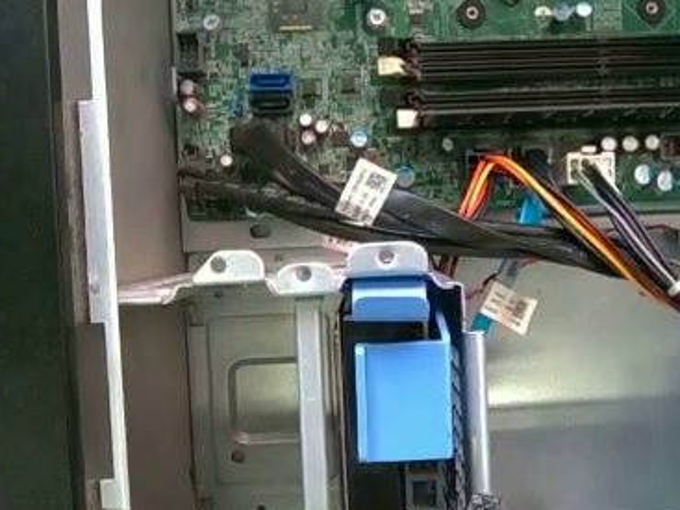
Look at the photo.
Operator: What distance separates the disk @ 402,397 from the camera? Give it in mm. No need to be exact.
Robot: 151
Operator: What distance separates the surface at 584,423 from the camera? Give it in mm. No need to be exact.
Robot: 316
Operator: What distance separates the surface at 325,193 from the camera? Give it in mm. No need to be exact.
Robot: 240
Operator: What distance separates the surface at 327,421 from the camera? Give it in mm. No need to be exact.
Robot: 165
